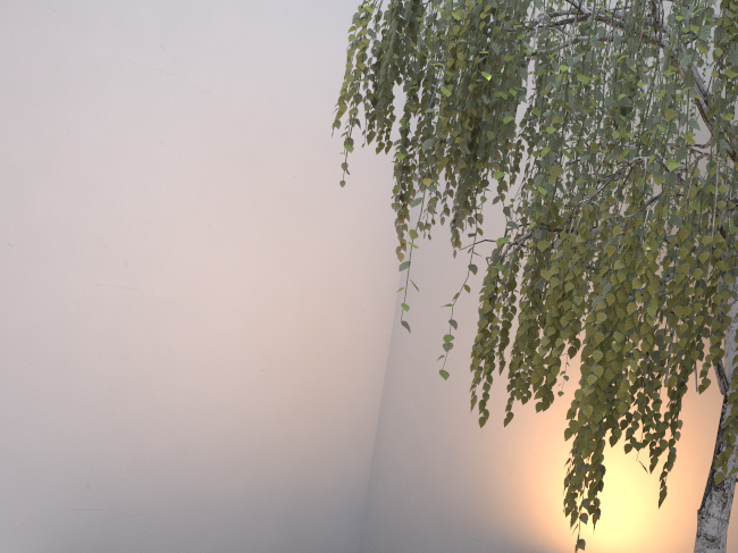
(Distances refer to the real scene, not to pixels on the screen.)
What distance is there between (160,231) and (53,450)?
94 centimetres

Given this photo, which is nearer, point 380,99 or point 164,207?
point 380,99

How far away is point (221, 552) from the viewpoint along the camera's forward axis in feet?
14.3

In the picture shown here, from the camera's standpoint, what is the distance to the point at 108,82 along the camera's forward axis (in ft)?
13.4

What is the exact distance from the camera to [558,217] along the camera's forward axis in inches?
87.4

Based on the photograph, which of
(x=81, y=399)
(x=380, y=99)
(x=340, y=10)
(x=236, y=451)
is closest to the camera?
(x=380, y=99)

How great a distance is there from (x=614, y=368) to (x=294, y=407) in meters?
3.06

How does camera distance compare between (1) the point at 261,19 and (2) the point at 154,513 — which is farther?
(1) the point at 261,19

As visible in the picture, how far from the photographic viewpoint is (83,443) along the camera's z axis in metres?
4.02

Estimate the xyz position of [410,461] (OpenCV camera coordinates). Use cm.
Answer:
(21, 88, 456)

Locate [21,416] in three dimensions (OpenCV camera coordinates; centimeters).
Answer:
(-124, 53, 389)

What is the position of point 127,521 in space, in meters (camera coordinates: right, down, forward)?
(-0.93, 1.00, 4.11)

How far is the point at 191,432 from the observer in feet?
14.0

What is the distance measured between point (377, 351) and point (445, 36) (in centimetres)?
247

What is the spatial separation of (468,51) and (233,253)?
229 centimetres

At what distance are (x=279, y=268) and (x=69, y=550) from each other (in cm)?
141

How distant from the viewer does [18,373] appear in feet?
12.8

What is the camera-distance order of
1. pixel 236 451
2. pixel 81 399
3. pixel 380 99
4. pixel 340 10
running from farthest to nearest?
1. pixel 340 10
2. pixel 236 451
3. pixel 81 399
4. pixel 380 99

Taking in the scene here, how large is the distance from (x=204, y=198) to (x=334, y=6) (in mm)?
1105

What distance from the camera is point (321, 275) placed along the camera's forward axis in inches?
182

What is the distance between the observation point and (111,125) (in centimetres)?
408

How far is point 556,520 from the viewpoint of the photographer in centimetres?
376
